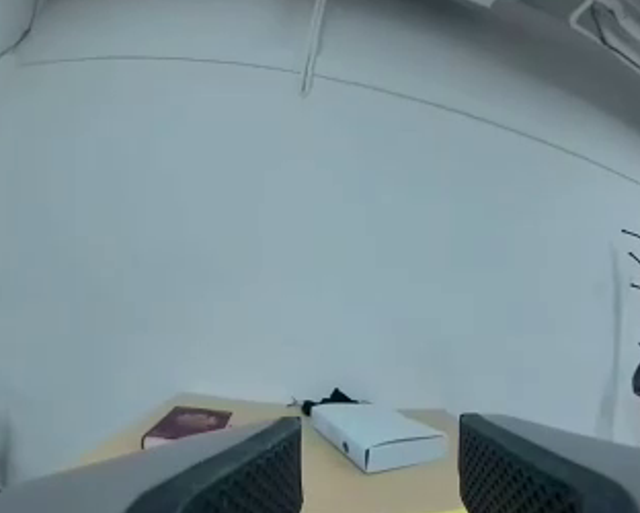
Between point 109,331 and point 253,448, the one closer to the camera is point 253,448.
The 3D distance between point 212,138 and point 435,253 comes to 101.6 centimetres.
Comparing point 405,397 and point 616,228, the smaller distance from the camera belongs to point 405,397.
Point 466,95 lies at a distance from point 109,331 of about 188.0 centimetres.
The distance of point 253,448 from point 405,397 is about 116.5 centimetres.
The camera is separated from point 435,253 by 118.8 centimetres.
The depth of point 466,95 is 135.7 centimetres.
